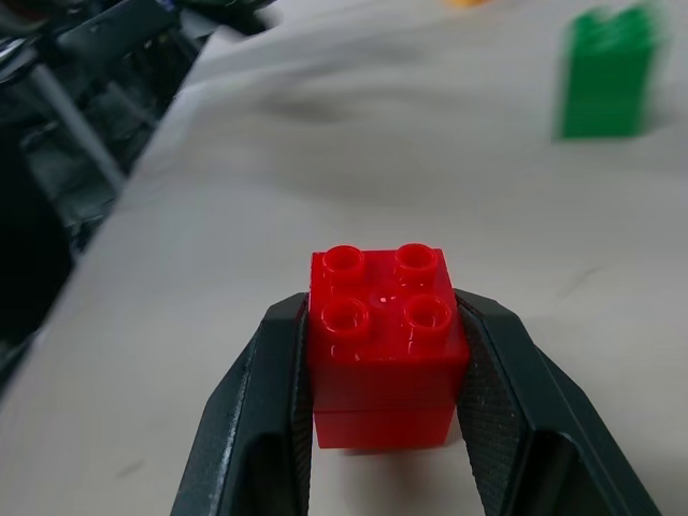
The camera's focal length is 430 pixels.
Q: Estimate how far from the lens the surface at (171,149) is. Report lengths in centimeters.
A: 27.8 cm.
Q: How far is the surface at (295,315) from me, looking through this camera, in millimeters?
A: Around 79 mm.
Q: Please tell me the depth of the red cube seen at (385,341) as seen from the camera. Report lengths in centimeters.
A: Roughly 7.7 cm.
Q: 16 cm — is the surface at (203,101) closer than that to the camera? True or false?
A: false
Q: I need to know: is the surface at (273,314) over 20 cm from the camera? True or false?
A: false
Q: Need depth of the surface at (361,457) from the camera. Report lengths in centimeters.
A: About 10.2 cm.
